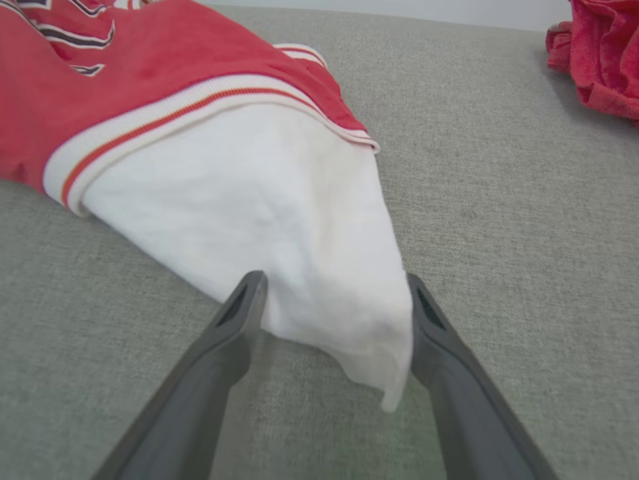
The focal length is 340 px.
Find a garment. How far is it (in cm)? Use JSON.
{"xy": [113, 100], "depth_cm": 11.5}
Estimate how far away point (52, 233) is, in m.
0.14
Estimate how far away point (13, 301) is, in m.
0.12
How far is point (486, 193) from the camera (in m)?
0.15
